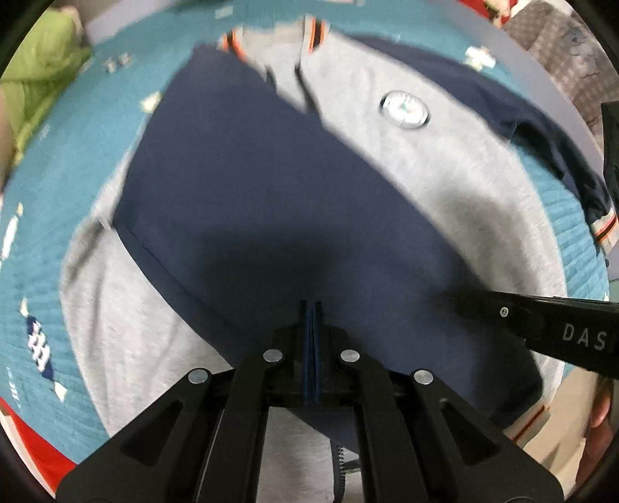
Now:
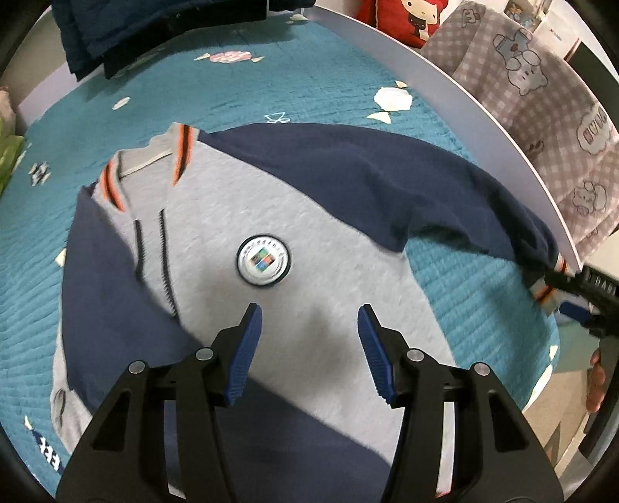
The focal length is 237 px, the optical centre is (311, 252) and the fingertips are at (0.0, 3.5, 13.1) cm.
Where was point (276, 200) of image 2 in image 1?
[410, 78]
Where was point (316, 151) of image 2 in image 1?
[434, 64]
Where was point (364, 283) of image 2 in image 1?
[488, 147]
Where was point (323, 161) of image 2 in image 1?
[441, 70]
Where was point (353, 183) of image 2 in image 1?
[468, 88]
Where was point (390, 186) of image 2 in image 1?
[496, 99]
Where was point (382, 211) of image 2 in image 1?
[491, 111]
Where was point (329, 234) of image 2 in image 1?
[456, 111]
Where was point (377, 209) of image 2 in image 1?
[487, 108]
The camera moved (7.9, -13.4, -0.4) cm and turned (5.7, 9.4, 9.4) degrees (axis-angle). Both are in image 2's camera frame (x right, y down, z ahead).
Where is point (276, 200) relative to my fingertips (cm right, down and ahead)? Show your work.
Same point in image 1: (410, 78)
Lens distortion: too large to triangulate
Depth ≈ 23.0 cm
Right of the camera ≈ -3.4 cm
Down from the camera ≈ -5.2 cm
From the fingertips = (right, down, depth) − fingertips = (-3.4, -5.2, 23.0) − (0.0, 3.5, 13.1) = (-3.4, -8.7, 9.9) cm
Between the fingers? no
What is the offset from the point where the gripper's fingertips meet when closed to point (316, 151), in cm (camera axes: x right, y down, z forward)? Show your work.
Same point in image 1: (434, 64)
Lens distortion: too large to triangulate
Depth ≈ 25.4 cm
Right of the camera ≈ 0.6 cm
Down from the camera ≈ -11.5 cm
From the fingertips = (right, down, depth) − fingertips = (0.6, -11.5, 25.4) − (0.0, 3.5, 13.1) = (0.6, -15.0, 12.3) cm
Between the fingers? no
